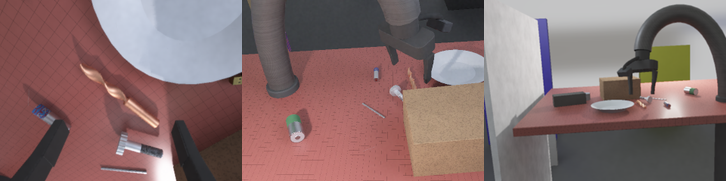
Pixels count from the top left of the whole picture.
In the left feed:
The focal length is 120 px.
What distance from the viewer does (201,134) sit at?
15.5 cm

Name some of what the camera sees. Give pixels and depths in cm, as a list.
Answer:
- bolt (137, 146): 15.8 cm
- battery (47, 115): 16.8 cm
- plate (194, 18): 10.1 cm

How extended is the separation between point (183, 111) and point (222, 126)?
55mm

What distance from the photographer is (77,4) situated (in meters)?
0.118

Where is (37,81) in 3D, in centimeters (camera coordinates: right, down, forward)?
(-10.2, -1.1, 16.3)

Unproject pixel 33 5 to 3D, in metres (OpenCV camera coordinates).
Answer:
(-0.083, -0.082, 0.126)

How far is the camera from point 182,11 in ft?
0.332

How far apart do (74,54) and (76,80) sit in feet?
0.096

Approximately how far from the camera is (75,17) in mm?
123

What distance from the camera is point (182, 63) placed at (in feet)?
0.360

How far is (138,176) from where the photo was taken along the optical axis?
0.694ft

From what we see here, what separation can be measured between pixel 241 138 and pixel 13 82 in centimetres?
29.0

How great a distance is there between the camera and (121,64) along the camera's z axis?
13.4 centimetres

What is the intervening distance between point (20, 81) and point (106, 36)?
126mm

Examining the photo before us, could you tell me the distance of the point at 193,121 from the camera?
14.9cm
